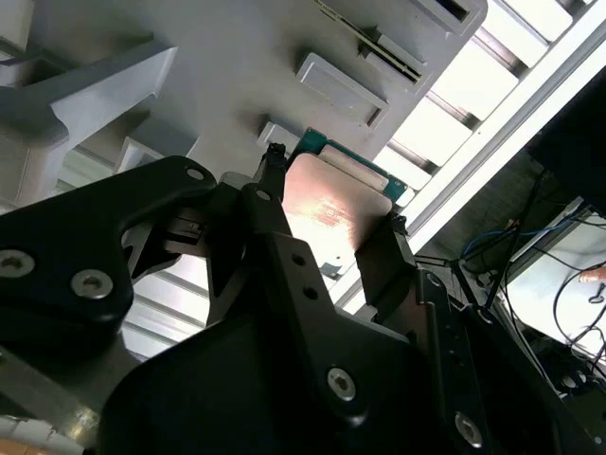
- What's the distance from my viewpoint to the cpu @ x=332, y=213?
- Depth: 0.144 metres.
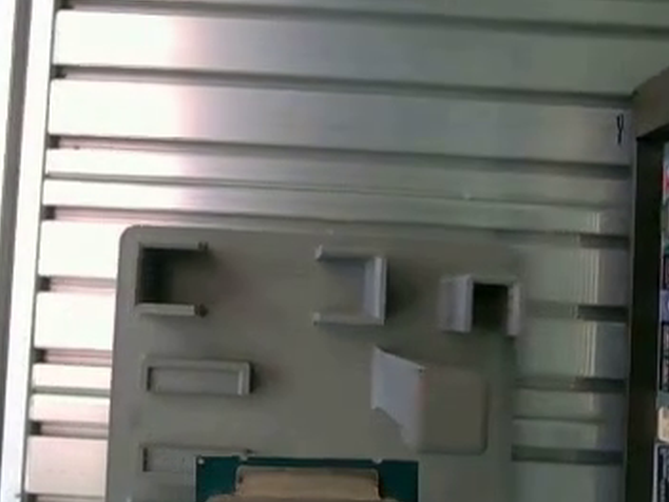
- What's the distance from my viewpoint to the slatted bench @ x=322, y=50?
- Depth: 0.428 metres.
